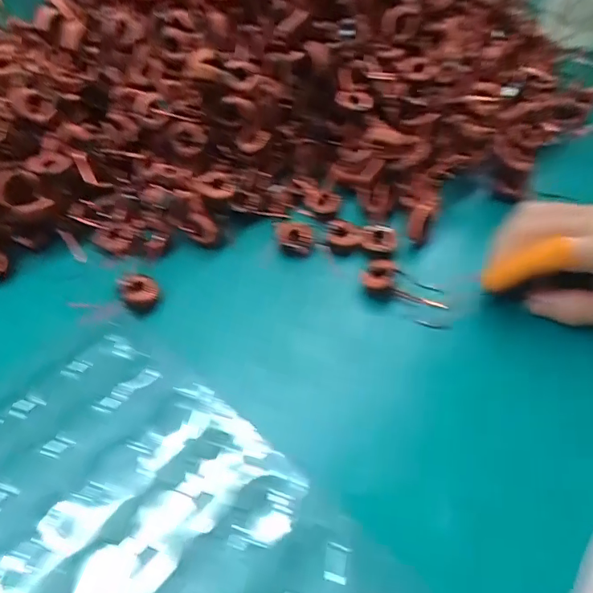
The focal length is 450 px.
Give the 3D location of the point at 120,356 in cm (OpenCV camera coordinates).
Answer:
(-11.0, 3.7, 28.1)

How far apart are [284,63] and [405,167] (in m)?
0.12

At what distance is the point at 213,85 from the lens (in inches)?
13.11

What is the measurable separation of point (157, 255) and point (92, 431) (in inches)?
5.18

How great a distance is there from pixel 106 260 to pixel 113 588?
0.20 meters

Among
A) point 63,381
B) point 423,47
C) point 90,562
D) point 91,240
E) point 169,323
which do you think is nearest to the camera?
point 90,562

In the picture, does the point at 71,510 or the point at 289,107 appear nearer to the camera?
the point at 71,510

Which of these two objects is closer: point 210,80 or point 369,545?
point 369,545

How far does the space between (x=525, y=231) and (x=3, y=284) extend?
352 millimetres

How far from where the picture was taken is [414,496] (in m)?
0.25

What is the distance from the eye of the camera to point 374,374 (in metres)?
0.29

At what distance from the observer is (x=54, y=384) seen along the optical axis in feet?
0.87

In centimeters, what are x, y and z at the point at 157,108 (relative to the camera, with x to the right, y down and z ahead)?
(-10.2, -13.9, 33.0)

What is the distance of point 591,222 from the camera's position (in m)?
0.27

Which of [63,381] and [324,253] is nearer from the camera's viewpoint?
[63,381]

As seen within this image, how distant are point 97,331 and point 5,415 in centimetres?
6.8

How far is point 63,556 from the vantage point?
211 mm

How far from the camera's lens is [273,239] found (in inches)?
12.91

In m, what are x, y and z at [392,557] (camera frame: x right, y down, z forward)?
(0.046, 0.125, 0.215)

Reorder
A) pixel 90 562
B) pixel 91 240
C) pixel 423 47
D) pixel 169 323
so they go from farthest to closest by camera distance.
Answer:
pixel 423 47
pixel 91 240
pixel 169 323
pixel 90 562

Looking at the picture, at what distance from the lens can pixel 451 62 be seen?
13.34 inches

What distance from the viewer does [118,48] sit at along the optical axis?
355 mm

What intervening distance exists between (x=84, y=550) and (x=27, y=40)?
0.38 m
